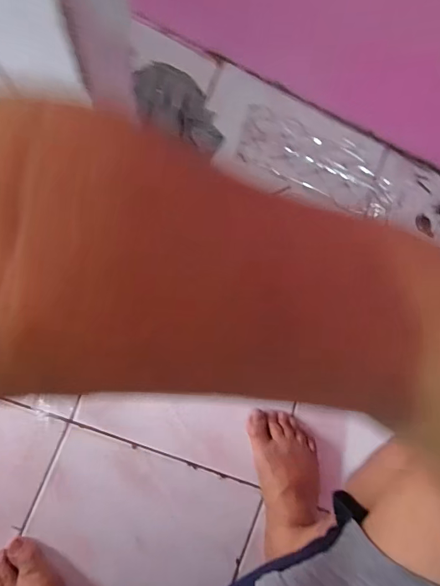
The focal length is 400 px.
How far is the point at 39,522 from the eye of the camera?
0.54 metres

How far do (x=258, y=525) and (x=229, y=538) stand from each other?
0.149ft

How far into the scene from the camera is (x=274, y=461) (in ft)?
1.85

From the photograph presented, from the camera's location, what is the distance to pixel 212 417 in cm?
59.1

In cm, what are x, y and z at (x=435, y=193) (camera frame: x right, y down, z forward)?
(36.4, -16.8, 67.8)

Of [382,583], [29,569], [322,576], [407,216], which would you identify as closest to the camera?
[382,583]

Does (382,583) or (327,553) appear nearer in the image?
(382,583)

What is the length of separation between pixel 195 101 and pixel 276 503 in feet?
1.90

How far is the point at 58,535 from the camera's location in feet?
1.77

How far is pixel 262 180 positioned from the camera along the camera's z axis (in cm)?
59.4

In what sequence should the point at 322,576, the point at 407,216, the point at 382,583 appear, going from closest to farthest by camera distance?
the point at 382,583 < the point at 322,576 < the point at 407,216

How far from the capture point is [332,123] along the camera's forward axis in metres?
0.65

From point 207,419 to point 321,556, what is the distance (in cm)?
28.3

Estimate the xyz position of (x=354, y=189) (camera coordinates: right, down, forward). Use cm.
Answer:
(21.1, -16.2, 63.2)

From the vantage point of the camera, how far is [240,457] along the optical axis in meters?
0.59

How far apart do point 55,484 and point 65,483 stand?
0.01 metres

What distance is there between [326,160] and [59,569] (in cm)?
68.9

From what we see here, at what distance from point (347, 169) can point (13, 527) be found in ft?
2.33

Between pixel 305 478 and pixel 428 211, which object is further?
pixel 428 211

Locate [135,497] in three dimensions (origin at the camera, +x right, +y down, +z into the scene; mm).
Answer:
(-119, 286, 564)

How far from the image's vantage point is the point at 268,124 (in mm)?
616

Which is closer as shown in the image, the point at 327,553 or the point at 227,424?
the point at 327,553

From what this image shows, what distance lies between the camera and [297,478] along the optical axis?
21.66 inches
